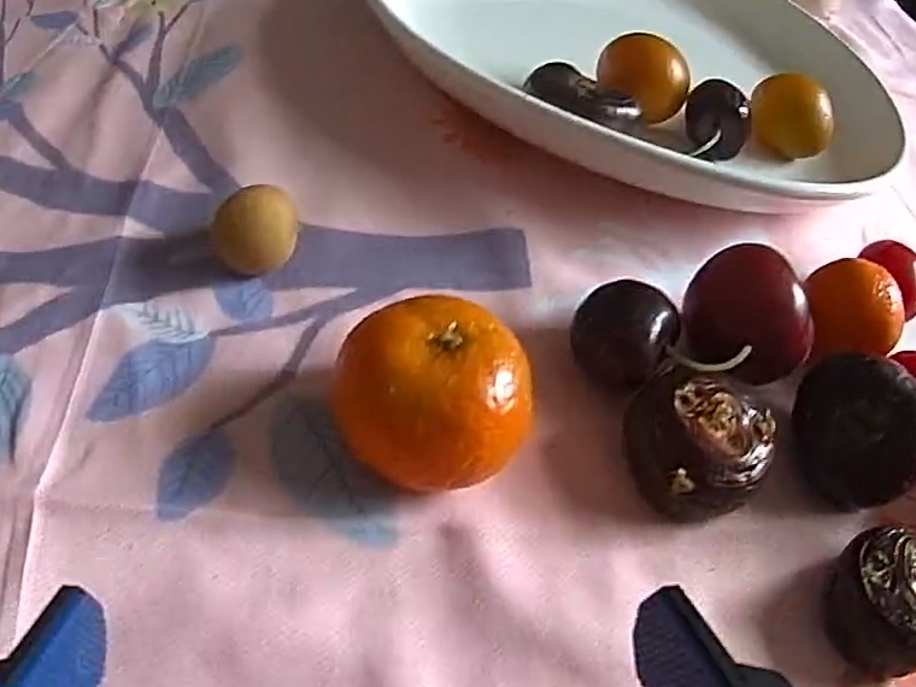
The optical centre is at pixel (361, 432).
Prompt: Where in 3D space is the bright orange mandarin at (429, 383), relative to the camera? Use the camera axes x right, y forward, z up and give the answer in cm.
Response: (1.3, 15.5, 0.1)

